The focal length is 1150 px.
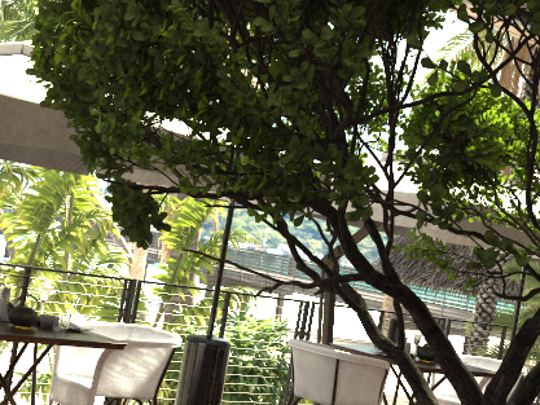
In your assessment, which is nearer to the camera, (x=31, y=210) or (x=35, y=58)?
(x=35, y=58)

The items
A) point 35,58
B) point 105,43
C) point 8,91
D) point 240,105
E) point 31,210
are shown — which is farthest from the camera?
point 31,210

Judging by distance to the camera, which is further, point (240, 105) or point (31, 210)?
point (31, 210)

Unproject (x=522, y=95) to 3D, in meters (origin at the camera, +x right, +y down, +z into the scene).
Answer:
(4.15, -1.76, 19.02)

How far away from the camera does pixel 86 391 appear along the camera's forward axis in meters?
6.39

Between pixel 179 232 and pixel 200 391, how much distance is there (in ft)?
24.2

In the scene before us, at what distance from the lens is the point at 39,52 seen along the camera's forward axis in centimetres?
266

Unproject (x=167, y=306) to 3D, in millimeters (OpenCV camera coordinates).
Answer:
(-1439, 1457, 16073)

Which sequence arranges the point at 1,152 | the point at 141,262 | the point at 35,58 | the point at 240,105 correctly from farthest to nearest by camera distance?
the point at 141,262 → the point at 1,152 → the point at 35,58 → the point at 240,105

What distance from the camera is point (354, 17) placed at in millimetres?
1754

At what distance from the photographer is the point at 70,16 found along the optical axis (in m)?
2.33

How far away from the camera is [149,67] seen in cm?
204

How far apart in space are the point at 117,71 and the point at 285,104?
38 centimetres

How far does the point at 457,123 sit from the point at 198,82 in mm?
2166

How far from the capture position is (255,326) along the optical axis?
608 inches

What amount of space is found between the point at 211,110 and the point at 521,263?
62 centimetres

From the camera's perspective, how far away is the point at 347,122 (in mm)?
2560

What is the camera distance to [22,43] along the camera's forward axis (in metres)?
5.95

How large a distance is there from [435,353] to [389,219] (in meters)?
0.59

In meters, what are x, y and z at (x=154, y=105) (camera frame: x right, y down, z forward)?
(-0.21, -0.17, 2.07)

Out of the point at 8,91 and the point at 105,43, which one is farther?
the point at 8,91

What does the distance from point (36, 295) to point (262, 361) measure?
3.05 m

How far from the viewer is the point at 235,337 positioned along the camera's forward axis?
49.6 ft
